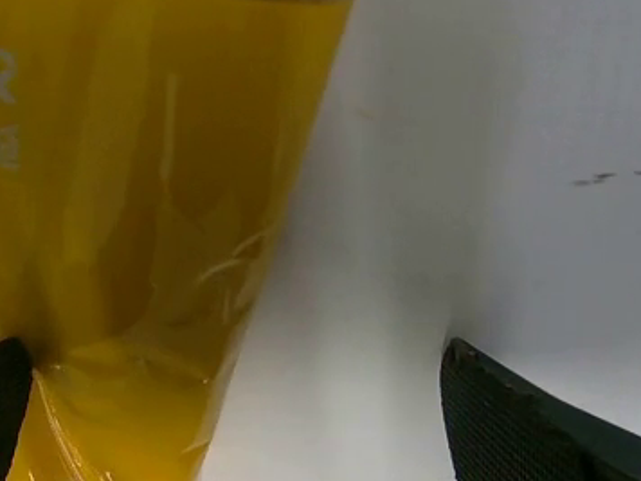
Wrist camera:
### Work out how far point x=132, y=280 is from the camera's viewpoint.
12.7 centimetres

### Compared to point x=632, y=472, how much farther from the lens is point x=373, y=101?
4.3 centimetres

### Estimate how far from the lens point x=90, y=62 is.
10.7 centimetres

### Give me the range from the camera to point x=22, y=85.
10.9 centimetres

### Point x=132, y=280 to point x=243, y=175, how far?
2.8 centimetres

